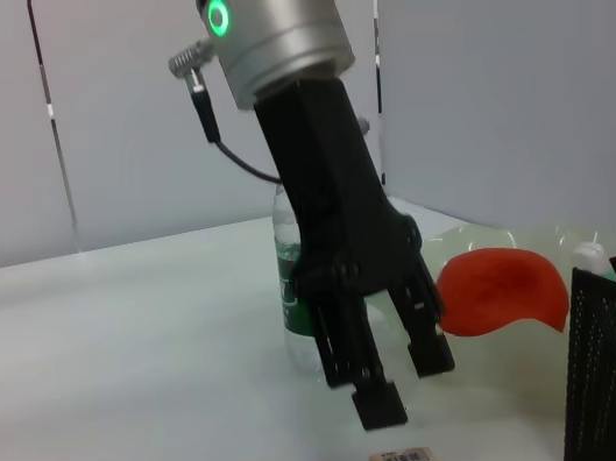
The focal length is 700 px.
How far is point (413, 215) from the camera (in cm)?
86.0
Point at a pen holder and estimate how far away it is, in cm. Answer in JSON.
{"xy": [615, 416], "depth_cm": 32.0}
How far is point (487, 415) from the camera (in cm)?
42.2
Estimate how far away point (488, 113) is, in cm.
74.2
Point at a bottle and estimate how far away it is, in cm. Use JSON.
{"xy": [297, 317], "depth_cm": 47.7}
